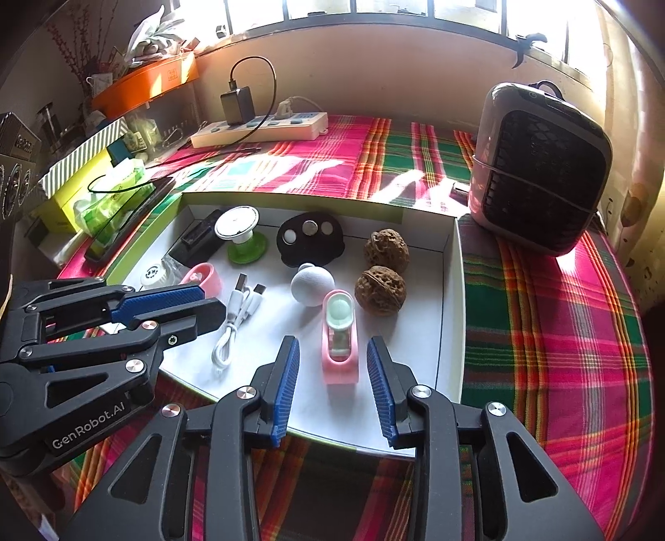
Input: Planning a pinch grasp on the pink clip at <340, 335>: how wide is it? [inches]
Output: Approximately 0.7 in.
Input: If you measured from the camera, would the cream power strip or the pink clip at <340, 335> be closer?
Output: The closer one is the pink clip.
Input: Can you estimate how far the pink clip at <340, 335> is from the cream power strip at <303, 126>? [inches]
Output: Best guess: 12.4 in.
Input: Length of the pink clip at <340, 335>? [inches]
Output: Around 2.0 in, longest side.
